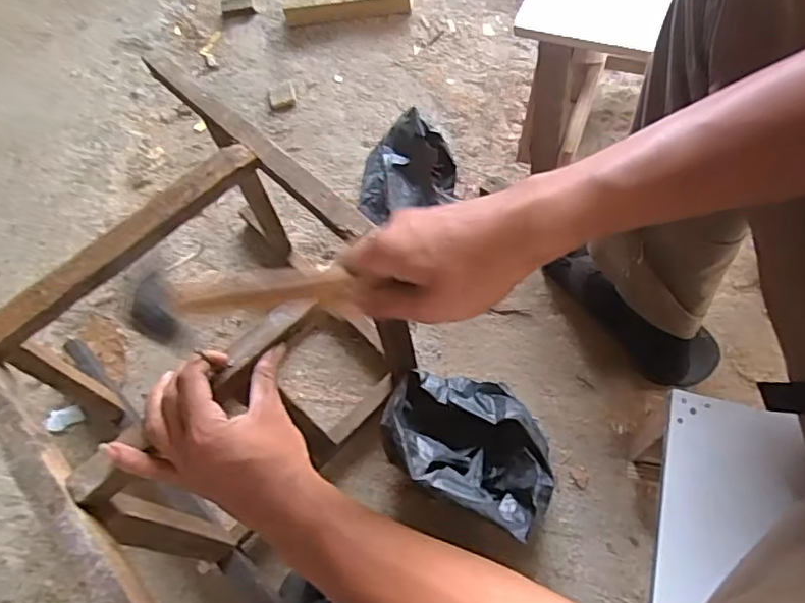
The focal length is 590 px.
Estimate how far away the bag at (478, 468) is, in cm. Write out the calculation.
Endpoints: (390, 399), (554, 488)
Actual size ≈ 21.9 cm
Size in the image = √((554 - 390)² + (488 - 399)²) = 187 px
Depth = focal length × actual size / size in the image = 590 × 21.9 / 187 = 69.1 cm
